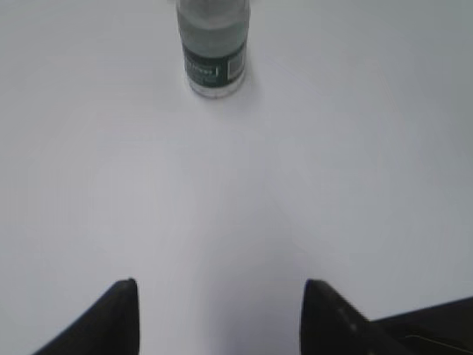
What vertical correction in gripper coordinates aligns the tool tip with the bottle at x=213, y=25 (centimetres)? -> 7.5 cm up
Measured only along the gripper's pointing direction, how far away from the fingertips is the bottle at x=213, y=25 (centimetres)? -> Around 25.5 cm
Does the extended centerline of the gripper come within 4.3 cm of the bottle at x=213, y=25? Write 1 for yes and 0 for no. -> 0
